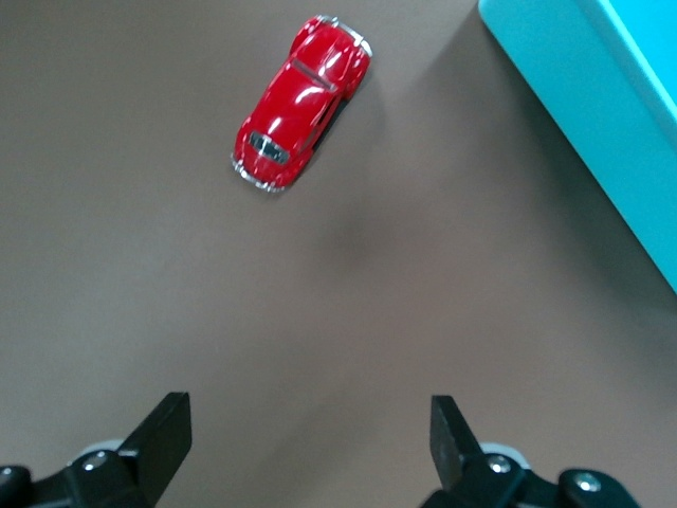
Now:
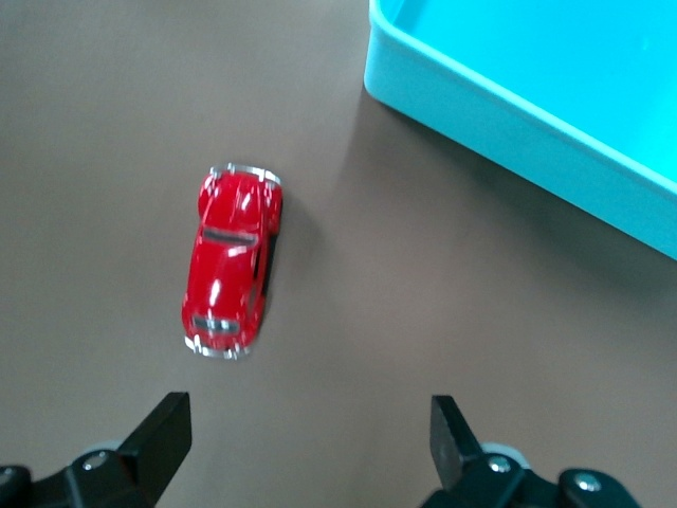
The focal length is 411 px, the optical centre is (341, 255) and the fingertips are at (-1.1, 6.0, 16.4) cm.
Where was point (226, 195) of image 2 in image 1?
[323, 41]
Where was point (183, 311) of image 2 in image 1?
[241, 130]
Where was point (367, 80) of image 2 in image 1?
[483, 0]
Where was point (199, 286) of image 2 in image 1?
[268, 109]
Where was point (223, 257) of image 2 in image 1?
[302, 90]
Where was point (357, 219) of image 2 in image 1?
[419, 120]
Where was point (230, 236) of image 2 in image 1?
[314, 75]
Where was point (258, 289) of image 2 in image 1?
[313, 141]
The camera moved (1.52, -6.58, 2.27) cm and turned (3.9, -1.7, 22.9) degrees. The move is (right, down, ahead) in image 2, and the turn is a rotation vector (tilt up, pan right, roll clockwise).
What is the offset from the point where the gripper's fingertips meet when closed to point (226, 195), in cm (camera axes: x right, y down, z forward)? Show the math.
Same point in image 1: (323, 41)
Lens distortion: small
Without the rotation = (323, 41) rotated by (-3.9, 1.7, -22.9) degrees = (262, 96)
Parallax in y = 96 - 195 = -99 px
Pixels from centre = 96 - 255 = -159 px
Depth = (focal length × move down - pixels from centre × move ahead) / parallax = (411 × (-6.58) - (-159) × 2.27) / (-99) = (-2704.38 - (-360.93)) / (-99) = -2343.45 / (-99) = 23.7 cm
Right of the camera = (x - centre x) × depth / focal length = (226 - 341) × 23.7 / 411 = -6.6 cm
Down from the camera = (y - centre y) × depth / focal length = (195 - 255) × 23.7 / 411 = -3.5 cm
Offset = (right, down, depth) - fingertips = (-6.6, -3.5, 23.7) - (-1.1, 6.0, 16.4) = (-5.5, -9.5, 7.3) cm
Between the fingers? no
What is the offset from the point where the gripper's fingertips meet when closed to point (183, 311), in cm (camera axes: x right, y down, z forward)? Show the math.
Same point in image 1: (241, 130)
Lens distortion: small
Without the rotation = (241, 130) rotated by (-3.9, 1.7, -22.9) degrees = (221, 205)
Parallax in y = 205 - 311 = -106 px
Pixels from centre = 205 - 255 = -50 px
Depth = (focal length × move down - pixels from centre × move ahead) / parallax = (411 × (-6.58) - (-50) × 2.27) / (-106) = (-2704.38 - (-113.5)) / (-106) = -2590.88 / (-106) = 24.4 cm
Right of the camera = (x - centre x) × depth / focal length = (183 - 341) × 24.4 / 411 = -9.4 cm
Down from the camera = (y - centre y) × depth / focal length = (311 - 255) × 24.4 / 411 = 3.3 cm
Offset = (right, down, depth) - fingertips = (-9.4, 3.3, 24.4) - (-1.1, 6.0, 16.4) = (-8.3, -2.7, 8.0) cm
Between the fingers? no
